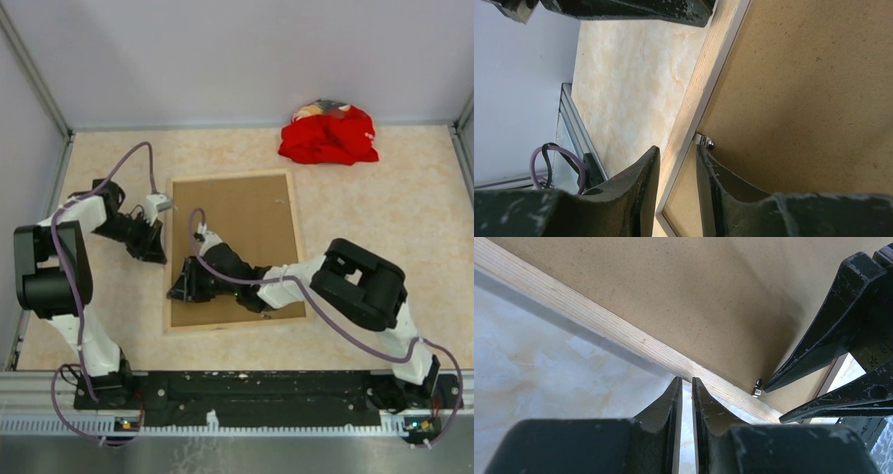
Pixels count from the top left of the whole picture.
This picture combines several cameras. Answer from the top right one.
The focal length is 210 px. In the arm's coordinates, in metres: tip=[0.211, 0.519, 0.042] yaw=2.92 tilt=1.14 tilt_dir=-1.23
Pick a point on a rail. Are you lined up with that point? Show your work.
Rail: at (711, 64)
Where the gripper would land if lowered straight down: (685, 148)
Offset right in the picture ~ 0.029 m
Offset up in the picture ~ 0.055 m
Picture right, in the arm's axes = (cos(yaw), sin(yaw)) = (cos(2.92), sin(2.92)) = (-0.976, 0.220)
Picture up, in the arm's axes = (-sin(yaw), cos(yaw)) = (-0.220, -0.976)
Move = offset right * picture right + offset up * picture up = 0.029 * (-0.976, 0.220) + 0.055 * (-0.220, -0.976) = (-0.040, -0.047) m
New position = tip + move = (0.211, 0.519) + (-0.040, -0.047) = (0.171, 0.472) m
Length of the move = sqrt((-0.040)**2 + (-0.047)**2) = 0.062 m
Lined up (within 0.02 m)? 0.062 >= 0.02, so no
